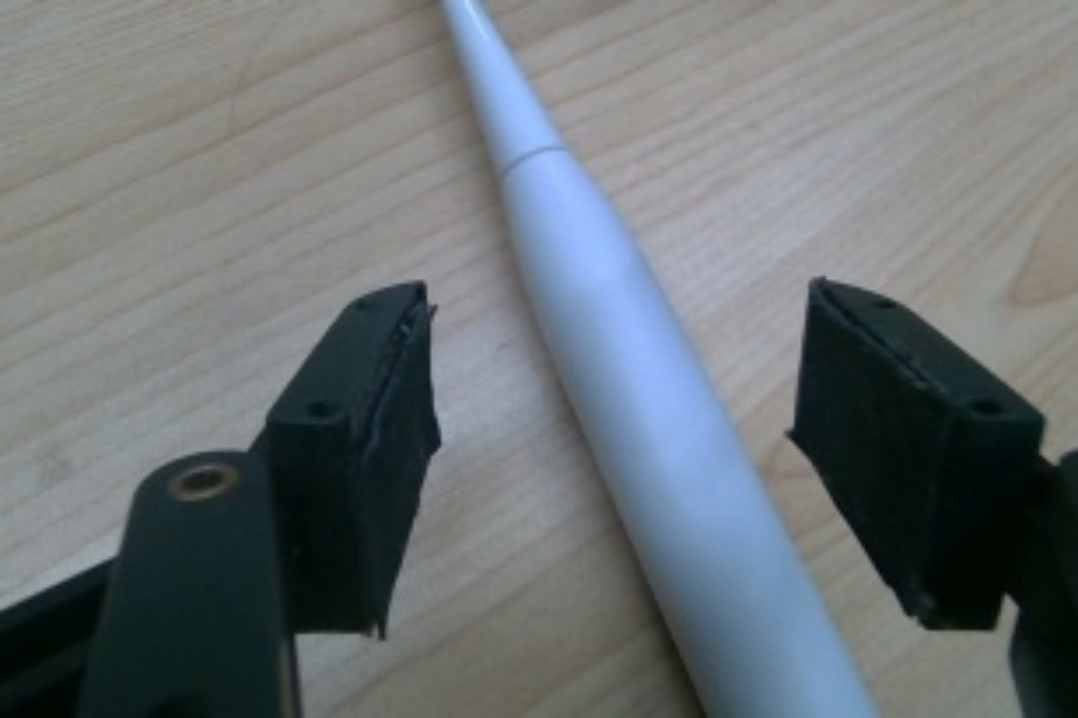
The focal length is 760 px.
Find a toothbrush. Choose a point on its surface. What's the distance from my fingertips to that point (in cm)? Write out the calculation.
Where the fingertips would meet: at (604, 348), depth ≈ 11.4 cm
Toothbrush: at (768, 660), depth ≈ 11.6 cm
Ahead = object depth - fingertip depth = 11.6 - 11.4 = 0.2 cm
Right of the fingertips ≈ 2.5 cm
Down from the fingertips ≈ 4.8 cm
Distance = sqrt(ahead^2 + right^2 + down^2) = sqrt(0.2^2 + 2.5^2 + 4.8^2) = 5.4 cm
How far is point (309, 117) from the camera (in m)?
0.17
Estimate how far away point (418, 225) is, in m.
0.16
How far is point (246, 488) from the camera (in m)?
0.07
